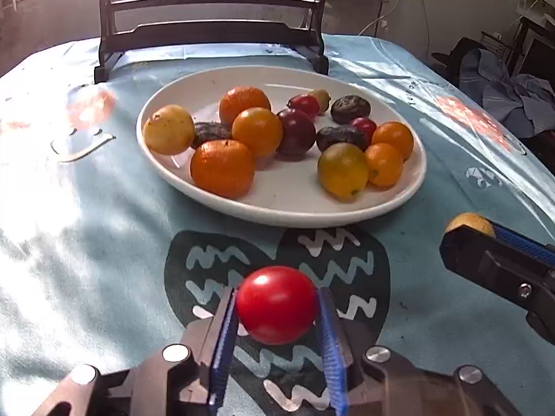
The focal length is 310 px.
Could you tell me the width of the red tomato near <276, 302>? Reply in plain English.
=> A gripper closing on the red tomato near <276, 302> needs an opening of about 2.9 cm.
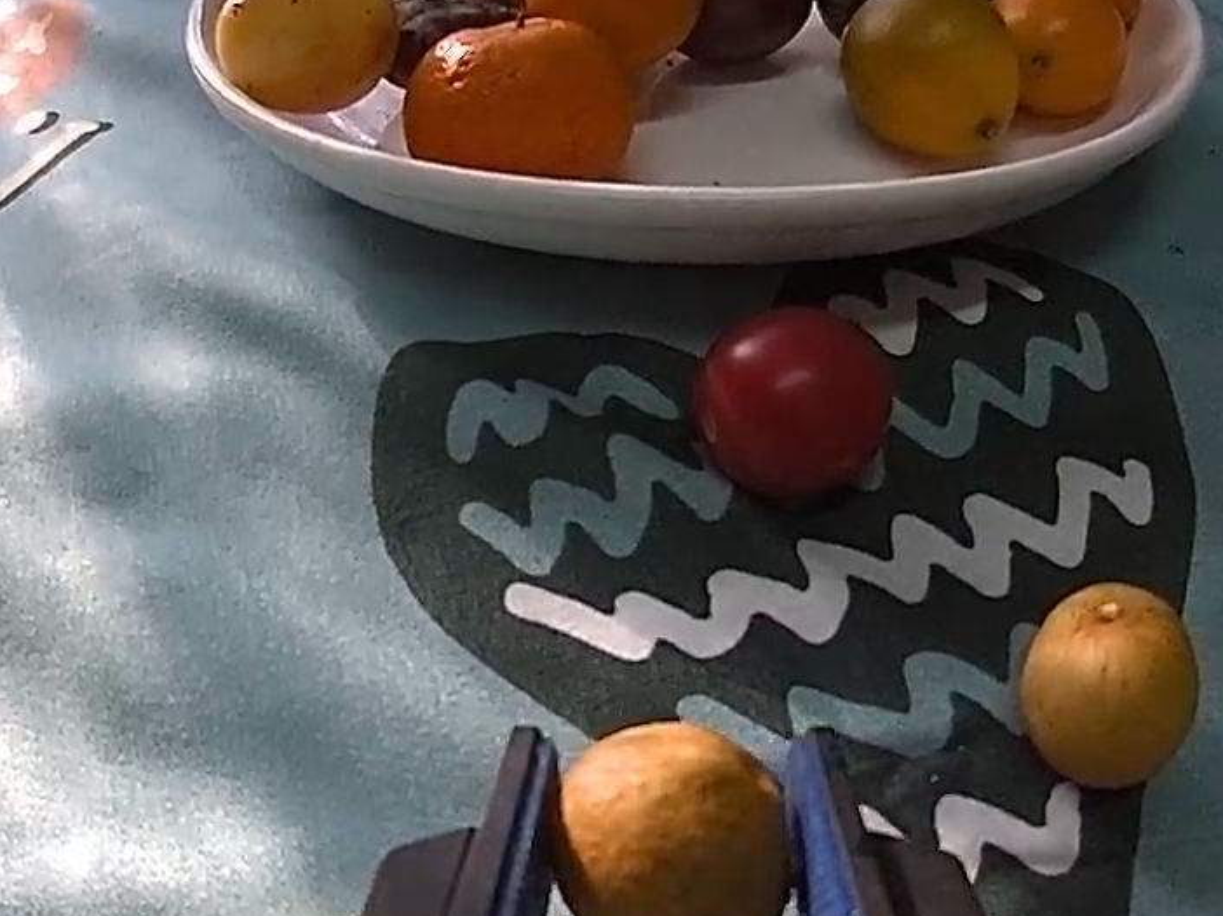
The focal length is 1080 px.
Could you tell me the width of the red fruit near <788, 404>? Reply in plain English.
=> A gripper closing on the red fruit near <788, 404> needs an opening of about 3.1 cm.
